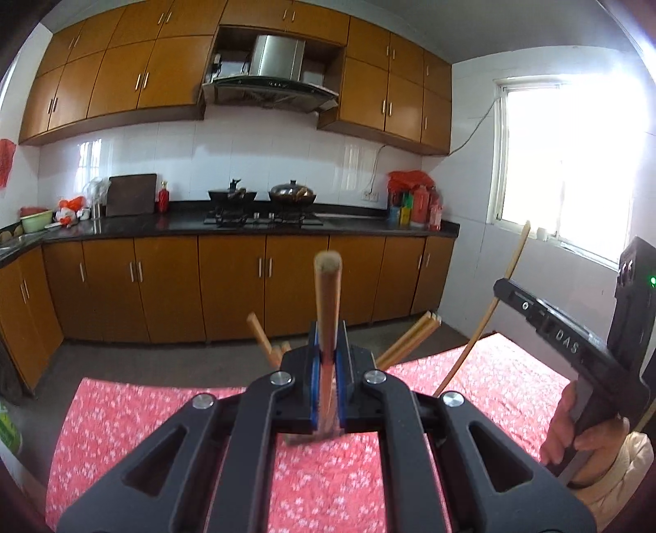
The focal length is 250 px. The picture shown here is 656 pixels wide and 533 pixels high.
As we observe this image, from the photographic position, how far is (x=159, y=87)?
941 millimetres

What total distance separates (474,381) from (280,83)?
1.64 meters

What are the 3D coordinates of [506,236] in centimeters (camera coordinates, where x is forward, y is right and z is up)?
(149.3, 130.4, 23.0)

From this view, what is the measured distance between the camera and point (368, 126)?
154.6 centimetres

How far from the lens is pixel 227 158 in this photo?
62.42 inches

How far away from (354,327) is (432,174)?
5.148 ft

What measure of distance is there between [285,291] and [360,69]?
1.61 meters

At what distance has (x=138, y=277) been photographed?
1.10 meters

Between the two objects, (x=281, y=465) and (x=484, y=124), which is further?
(x=484, y=124)

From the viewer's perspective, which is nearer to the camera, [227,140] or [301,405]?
[301,405]

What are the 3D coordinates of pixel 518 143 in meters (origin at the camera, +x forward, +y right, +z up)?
(1.343, 1.477, 0.961)

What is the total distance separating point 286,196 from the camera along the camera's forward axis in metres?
1.50

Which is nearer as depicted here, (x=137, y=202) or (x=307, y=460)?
(x=307, y=460)

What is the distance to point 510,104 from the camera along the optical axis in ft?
4.28

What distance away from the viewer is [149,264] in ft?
3.64

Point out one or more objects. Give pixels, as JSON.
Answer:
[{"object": "wooden chopstick", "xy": [327, 295]}, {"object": "red floral cloth", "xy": [164, 414]}]

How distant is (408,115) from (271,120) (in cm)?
105.1

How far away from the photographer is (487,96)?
1.39 metres
